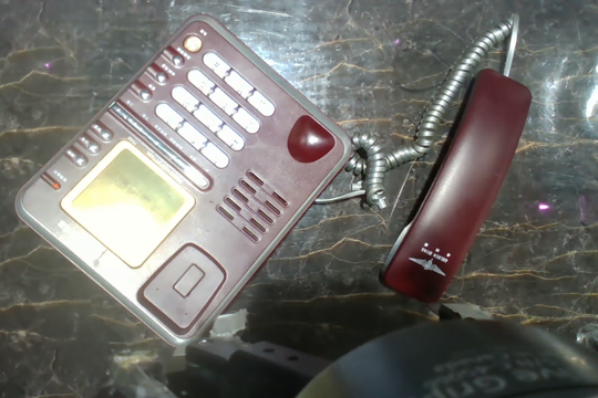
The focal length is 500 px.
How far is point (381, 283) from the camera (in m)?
0.42
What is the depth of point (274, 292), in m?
0.43
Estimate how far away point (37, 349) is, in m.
0.43
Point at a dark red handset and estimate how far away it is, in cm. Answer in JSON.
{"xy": [434, 242], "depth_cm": 38.9}
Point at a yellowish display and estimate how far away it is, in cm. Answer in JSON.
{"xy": [129, 203], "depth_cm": 36.7}
